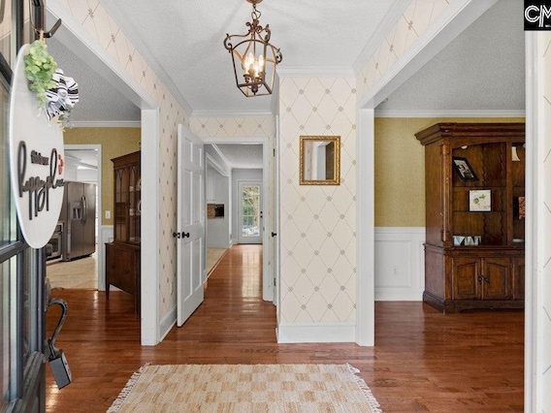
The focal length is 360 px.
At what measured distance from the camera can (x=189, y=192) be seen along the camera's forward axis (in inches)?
151

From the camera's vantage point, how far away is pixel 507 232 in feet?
13.2

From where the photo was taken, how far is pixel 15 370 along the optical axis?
758 millimetres

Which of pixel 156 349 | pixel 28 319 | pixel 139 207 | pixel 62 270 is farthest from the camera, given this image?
pixel 62 270

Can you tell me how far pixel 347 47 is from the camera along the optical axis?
2.76 m

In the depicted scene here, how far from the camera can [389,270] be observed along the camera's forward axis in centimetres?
449

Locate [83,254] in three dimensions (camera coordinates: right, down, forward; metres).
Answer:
(-4.20, 1.05, 7.88)

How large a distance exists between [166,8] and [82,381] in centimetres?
249

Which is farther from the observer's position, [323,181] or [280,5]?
[323,181]

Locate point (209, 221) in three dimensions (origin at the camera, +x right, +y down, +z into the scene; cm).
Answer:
(-190, 43, 1032)

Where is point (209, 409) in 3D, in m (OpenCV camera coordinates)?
(-0.39, 1.19, 2.12)

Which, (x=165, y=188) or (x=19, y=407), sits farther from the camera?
(x=165, y=188)

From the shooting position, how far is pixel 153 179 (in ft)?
10.1

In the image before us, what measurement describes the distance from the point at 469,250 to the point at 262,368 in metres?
2.70

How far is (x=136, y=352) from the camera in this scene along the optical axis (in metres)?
2.91

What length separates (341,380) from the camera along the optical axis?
245 centimetres

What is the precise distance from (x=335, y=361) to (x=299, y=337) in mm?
439

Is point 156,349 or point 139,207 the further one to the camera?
point 139,207

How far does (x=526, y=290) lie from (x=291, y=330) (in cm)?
229

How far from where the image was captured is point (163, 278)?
3.32 metres

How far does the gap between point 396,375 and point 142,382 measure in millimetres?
1744

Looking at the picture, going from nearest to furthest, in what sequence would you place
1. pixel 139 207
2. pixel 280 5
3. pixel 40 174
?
pixel 40 174, pixel 280 5, pixel 139 207

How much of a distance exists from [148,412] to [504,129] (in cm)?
425
